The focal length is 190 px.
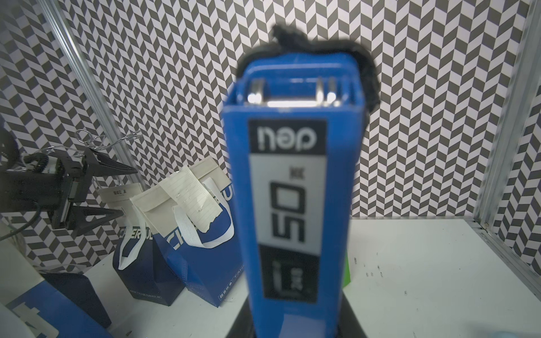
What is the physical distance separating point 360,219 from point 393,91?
0.356 m

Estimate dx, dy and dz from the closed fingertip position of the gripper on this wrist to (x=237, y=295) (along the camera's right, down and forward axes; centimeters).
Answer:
(-10.2, 20.1, 32.6)

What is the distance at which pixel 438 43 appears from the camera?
0.412m

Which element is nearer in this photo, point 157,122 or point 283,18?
point 283,18

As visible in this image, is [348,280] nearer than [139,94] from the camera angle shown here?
Yes

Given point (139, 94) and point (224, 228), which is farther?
point (139, 94)

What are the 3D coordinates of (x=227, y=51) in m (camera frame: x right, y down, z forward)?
(-0.144, -0.311, 0.510)

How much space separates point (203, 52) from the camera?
525mm

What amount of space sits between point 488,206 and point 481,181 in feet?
0.204

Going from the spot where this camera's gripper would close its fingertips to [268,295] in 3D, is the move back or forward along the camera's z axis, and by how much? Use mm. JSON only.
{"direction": "back", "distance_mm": 40}

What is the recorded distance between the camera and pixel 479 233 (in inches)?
19.48

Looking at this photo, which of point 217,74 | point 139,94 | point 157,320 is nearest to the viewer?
point 157,320

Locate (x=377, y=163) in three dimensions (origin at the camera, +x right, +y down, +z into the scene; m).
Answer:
(0.271, -0.030, 0.531)

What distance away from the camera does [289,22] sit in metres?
0.454

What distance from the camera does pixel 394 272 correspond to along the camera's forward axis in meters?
0.432

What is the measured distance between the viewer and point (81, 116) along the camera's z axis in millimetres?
623

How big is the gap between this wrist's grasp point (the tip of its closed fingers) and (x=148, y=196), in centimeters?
37.3

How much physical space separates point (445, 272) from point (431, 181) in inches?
8.45

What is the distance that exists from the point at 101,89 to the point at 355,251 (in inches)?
37.31

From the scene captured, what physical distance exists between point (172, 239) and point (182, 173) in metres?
0.133

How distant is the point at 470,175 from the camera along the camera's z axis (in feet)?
1.602

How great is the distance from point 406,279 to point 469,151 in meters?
0.337

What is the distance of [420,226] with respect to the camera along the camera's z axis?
551 millimetres

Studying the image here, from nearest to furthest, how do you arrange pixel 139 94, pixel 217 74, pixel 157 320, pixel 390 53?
pixel 157 320 < pixel 390 53 < pixel 217 74 < pixel 139 94

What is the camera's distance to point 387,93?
468 mm

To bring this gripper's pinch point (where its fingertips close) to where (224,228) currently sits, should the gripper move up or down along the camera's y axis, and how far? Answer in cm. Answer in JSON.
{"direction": "down", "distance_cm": 7.3}

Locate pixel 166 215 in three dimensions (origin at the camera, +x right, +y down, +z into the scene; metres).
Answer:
(-0.228, 0.077, 0.375)
